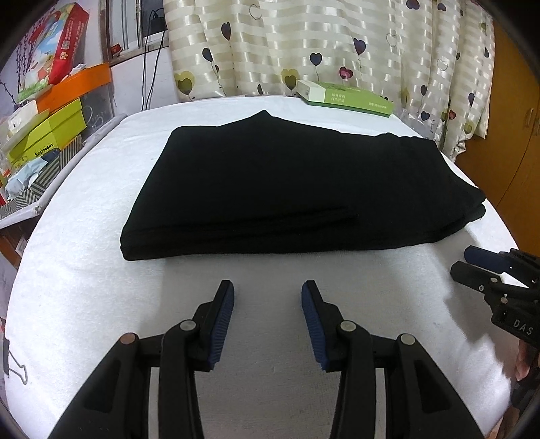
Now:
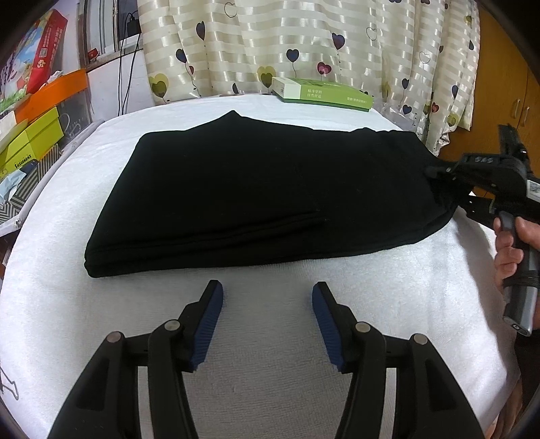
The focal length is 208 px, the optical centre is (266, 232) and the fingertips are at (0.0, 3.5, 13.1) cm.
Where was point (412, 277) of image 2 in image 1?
[432, 271]
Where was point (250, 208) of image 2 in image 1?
[287, 200]
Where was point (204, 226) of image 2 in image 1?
[243, 214]
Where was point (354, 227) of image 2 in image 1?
[382, 222]
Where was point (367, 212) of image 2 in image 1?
[393, 210]
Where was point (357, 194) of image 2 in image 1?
[383, 194]
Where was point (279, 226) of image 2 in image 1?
[314, 218]
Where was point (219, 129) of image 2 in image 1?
[251, 127]
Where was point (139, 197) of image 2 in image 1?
[177, 184]
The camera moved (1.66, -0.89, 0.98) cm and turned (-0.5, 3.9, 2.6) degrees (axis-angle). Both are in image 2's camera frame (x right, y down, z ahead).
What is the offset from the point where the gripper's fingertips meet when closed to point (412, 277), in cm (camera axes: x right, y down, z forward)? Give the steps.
In image 1: (432, 271)
Lens distortion: large, but it has little effect on this depth
With the camera's turn undone = (432, 271) rotated by (0.5, -3.9, -2.6) degrees = (411, 260)
Shift in y = 260 - 277 = -17 px
Pixels from centre = 260 - 232 = 28 px
Depth = (focal length · move down - pixels from centre · move ahead) / shift = (208 · (-0.89) - 28 · 0.98) / (-17) = (-185.12 - 27.44) / (-17) = -212.56 / (-17) = 12.5 cm
Right of the camera ≈ 10.9 cm
Down from the camera ≈ 3.3 cm
Offset = (right, down, depth) - fingertips = (10.9, 3.3, 12.5) - (0.0, 3.5, 13.1) = (10.9, -0.2, -0.6) cm
Is that point where the fingertips would close? no
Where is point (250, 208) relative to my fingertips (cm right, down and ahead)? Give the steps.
In image 1: (287, 200)
Lens distortion: small
With the camera's turn undone = (287, 200) rotated by (0.5, -3.9, -2.6) degrees = (271, 198)
Shift in x = 271 - 250 = 21 px
Pixels from centre = 271 - 266 = 5 px
Depth = (focal length · move right - pixels from centre · move ahead) / shift = (208 · 1.66 - 5 · 0.98) / 21 = (345.28 - 4.9) / 21 = 340.38 / 21 = 16.2 cm
Right of the camera = (x - centre x) · depth / focal length = (250 - 266) · 16.2 / 208 = -1.2 cm
Down from the camera = (y - centre y) · depth / focal length = (208 - 232) · 16.2 / 208 = -1.9 cm
Offset = (right, down, depth) - fingertips = (-1.2, -1.9, 16.2) - (0.0, 3.5, 13.1) = (-1.2, -5.4, 3.1) cm
Is that point where the fingertips would close? no
